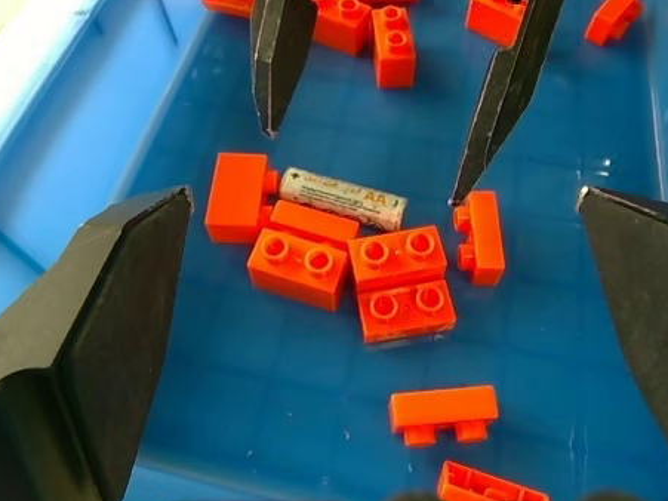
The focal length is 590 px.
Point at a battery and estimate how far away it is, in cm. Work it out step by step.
Location: (379, 209)
Edges: (282, 182), (402, 216)
Span in the image = √((402 - 282)² + (216 - 182)²) = 125 px
Real span ≈ 4.4 cm
Depth = focal length × real span / span in the image = 590 × 4.4 / 125 = 20.8 cm
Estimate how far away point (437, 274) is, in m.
0.189
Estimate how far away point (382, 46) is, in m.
0.235
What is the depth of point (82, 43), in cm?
18.0
